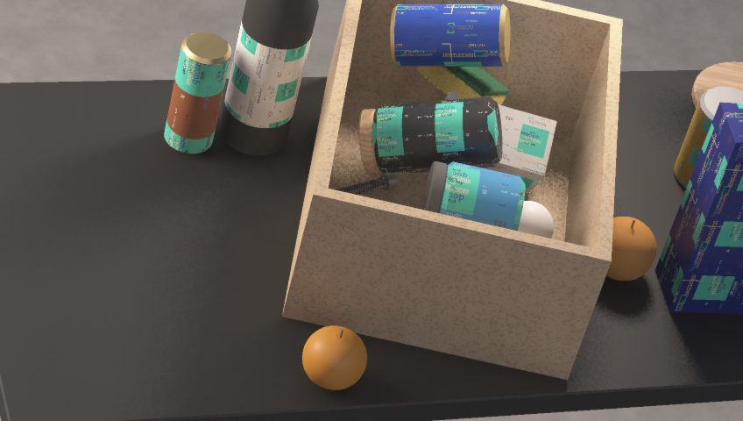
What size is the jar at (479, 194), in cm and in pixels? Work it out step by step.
True span ~ 10.0 cm
Opposite edges: (427, 183), (522, 204)
Span in pixels = sqrt((522 - 427)**2 + (204 - 183)**2) = 97 px
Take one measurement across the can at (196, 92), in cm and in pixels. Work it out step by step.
True span ~ 5.1 cm
Opposite edges: (173, 88), (221, 97)
Span in pixels = sqrt((221 - 173)**2 + (97 - 88)**2) = 49 px
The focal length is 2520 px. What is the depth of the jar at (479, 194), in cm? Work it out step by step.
Depth = focal length * true span / span in pixels = 2520 * 10.0 / 97 = 259.8 cm
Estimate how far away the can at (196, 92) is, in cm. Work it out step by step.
Depth = focal length * true span / span in pixels = 2520 * 5.1 / 49 = 262.3 cm
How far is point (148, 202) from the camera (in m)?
2.655
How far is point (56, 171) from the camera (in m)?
2.661
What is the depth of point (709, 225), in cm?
261.3
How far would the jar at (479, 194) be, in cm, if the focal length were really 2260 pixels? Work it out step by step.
Depth = focal length * true span / span in pixels = 2260 * 10.0 / 97 = 233.0 cm
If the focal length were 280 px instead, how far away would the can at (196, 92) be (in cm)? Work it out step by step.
Depth = focal length * true span / span in pixels = 280 * 5.1 / 49 = 29.1 cm
